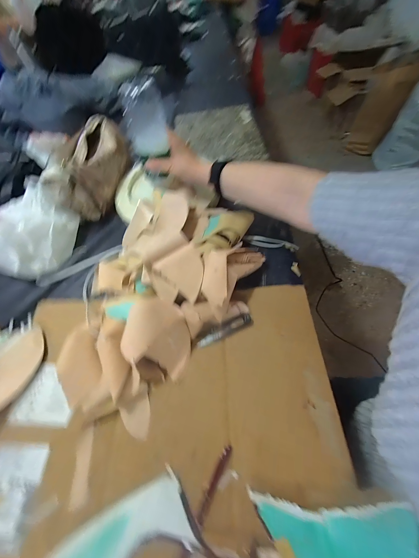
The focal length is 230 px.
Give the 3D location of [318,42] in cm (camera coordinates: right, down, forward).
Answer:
(89.6, -194.6, 186.3)

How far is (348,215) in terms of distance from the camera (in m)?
0.24

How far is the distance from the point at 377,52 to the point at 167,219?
2.70 metres

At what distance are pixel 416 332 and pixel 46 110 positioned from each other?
101.6 centimetres

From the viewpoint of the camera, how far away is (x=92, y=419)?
1.035ft

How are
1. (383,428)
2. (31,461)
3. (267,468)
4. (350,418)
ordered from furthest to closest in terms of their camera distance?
(350,418) > (31,461) > (267,468) > (383,428)

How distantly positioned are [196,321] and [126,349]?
0.11 metres

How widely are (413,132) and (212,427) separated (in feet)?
6.18

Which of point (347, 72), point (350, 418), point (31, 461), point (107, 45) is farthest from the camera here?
point (347, 72)

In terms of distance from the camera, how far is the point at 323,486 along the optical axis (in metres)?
0.26

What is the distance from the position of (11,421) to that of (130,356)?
0.20 metres

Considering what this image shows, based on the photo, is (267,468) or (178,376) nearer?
(267,468)

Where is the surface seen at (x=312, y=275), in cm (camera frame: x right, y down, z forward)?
(53.4, -1.7, 117.2)

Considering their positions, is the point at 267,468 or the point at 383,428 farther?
the point at 267,468

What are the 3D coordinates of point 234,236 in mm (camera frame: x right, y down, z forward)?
(49, -84, 443)

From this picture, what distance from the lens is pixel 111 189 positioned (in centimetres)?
53.6

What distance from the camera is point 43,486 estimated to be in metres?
0.29

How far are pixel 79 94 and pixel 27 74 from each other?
14.3cm

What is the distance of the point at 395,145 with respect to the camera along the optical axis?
4.540 feet

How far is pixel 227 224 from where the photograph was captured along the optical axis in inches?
17.33

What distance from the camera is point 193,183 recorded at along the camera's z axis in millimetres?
461

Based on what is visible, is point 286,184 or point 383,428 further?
point 286,184

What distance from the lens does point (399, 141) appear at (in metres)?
1.36
